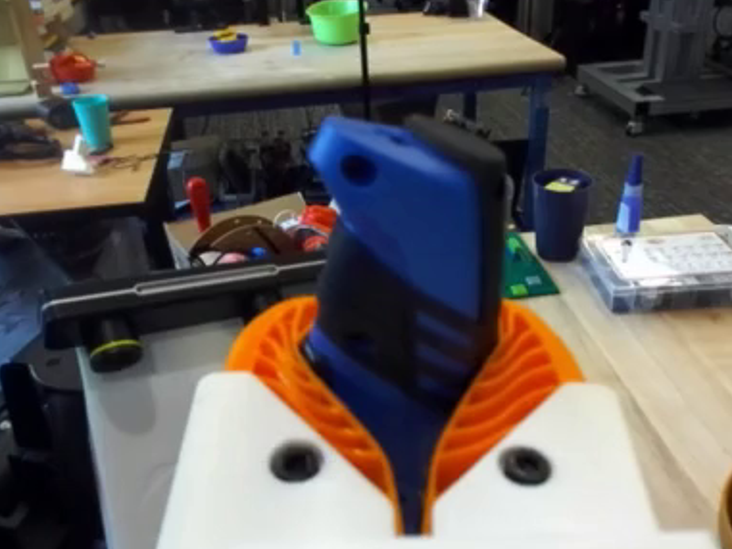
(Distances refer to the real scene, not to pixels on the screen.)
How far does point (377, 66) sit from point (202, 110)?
58.0 cm

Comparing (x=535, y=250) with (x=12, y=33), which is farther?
(x=12, y=33)

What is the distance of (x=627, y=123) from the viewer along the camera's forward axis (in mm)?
3798

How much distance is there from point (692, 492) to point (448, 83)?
6.091 feet

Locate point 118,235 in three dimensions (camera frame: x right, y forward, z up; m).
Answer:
(-0.566, 1.629, 0.090)

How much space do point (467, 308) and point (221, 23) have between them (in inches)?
123.58

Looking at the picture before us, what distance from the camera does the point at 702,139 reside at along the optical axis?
3.647m

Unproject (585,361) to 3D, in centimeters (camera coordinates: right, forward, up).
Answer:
(22.7, 72.0, -9.1)

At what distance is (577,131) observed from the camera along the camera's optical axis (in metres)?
3.853

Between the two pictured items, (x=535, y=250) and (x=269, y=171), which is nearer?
(x=535, y=250)

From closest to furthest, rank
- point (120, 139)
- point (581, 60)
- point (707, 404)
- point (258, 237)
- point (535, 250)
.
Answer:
point (707, 404) → point (535, 250) → point (258, 237) → point (120, 139) → point (581, 60)

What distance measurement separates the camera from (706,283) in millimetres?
786

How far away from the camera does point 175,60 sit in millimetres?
2429

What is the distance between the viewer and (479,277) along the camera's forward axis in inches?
5.69

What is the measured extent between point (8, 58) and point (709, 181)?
285.7 centimetres

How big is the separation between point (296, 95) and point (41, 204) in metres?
0.953

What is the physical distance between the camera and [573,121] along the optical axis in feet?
13.072

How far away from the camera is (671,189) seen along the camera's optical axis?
313.0 centimetres

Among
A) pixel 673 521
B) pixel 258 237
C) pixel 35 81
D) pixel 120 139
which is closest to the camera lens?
pixel 673 521

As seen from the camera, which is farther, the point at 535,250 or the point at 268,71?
the point at 268,71

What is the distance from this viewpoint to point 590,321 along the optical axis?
30.78 inches

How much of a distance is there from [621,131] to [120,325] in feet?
12.930

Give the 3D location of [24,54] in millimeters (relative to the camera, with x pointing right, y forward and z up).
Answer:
(-1050, 2200, 678)
